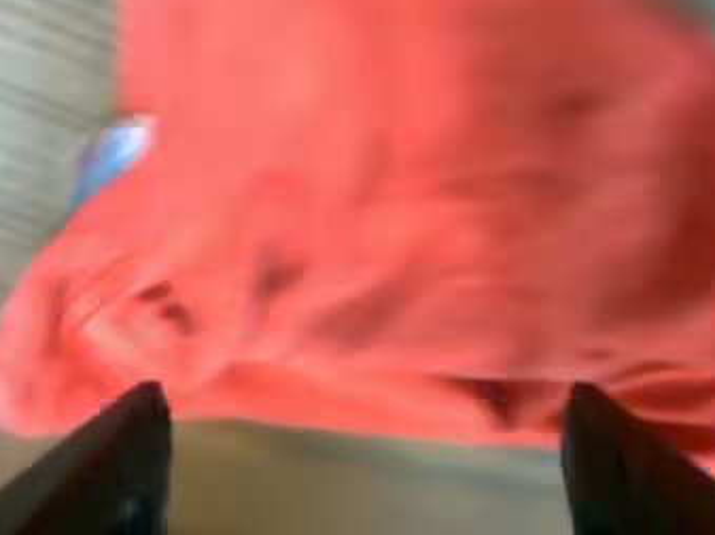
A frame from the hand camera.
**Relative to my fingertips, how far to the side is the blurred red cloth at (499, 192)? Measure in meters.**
right by 0.036

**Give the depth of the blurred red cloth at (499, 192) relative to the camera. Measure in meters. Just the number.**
0.193

